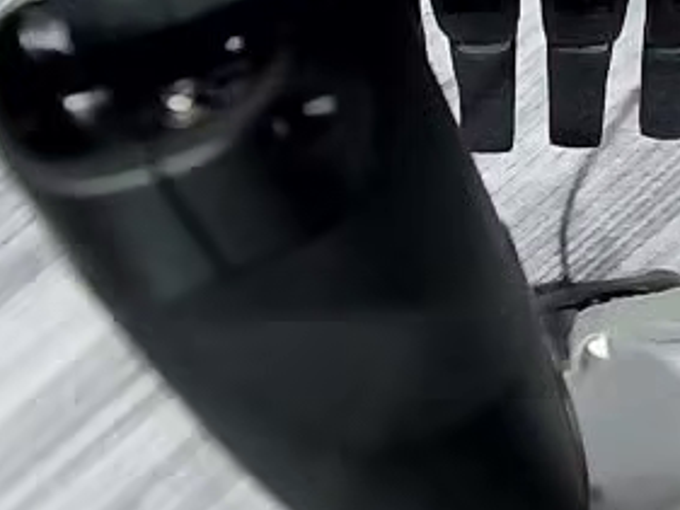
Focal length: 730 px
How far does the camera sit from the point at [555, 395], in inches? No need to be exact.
4 in
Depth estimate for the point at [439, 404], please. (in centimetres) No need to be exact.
7 cm
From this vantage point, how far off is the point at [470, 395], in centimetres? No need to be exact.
7 cm
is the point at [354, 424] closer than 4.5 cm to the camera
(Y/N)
N
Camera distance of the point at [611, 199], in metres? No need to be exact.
0.58 m
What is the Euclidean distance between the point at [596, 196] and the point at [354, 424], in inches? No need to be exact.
22 in
